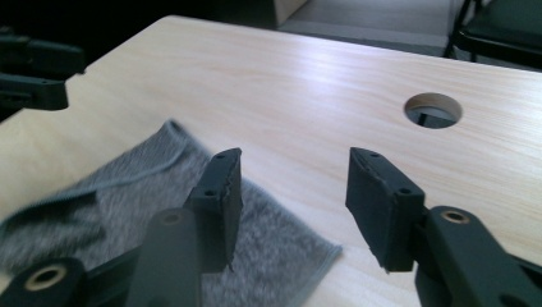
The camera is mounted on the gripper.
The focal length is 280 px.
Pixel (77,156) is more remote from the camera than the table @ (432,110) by eight centimetres.
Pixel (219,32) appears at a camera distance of forty-seven centimetres.
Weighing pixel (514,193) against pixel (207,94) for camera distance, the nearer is pixel (514,193).
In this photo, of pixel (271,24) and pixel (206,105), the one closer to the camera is pixel (206,105).
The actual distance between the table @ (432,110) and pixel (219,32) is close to thirty-six centimetres.
